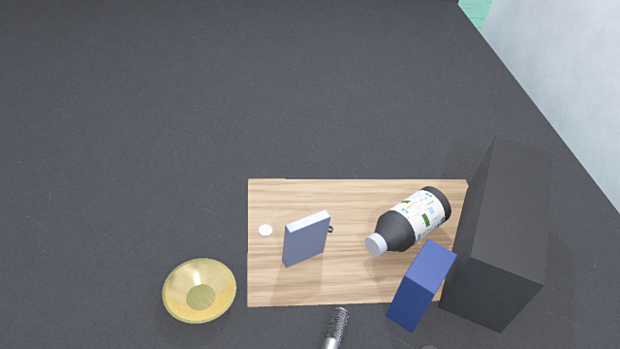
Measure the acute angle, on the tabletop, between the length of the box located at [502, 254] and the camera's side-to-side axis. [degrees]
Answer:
67
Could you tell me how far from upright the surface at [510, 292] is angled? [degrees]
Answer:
0
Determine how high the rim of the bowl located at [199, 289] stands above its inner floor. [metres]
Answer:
0.020
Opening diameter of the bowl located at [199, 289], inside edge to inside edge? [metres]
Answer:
0.082
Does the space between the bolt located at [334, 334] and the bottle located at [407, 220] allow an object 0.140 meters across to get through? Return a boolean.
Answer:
false
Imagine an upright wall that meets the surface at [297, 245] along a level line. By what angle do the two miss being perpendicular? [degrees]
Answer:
90
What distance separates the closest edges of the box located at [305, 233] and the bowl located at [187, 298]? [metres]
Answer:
0.072
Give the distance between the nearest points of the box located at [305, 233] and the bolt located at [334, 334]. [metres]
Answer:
0.086
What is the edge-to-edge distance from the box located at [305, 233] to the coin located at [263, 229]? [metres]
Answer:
0.046
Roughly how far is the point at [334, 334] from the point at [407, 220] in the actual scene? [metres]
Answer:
0.184
